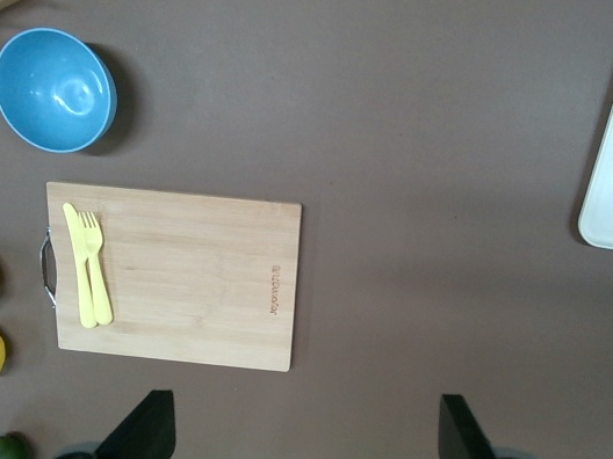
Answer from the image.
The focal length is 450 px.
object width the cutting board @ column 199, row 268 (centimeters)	32.5
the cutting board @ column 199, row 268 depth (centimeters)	60.0
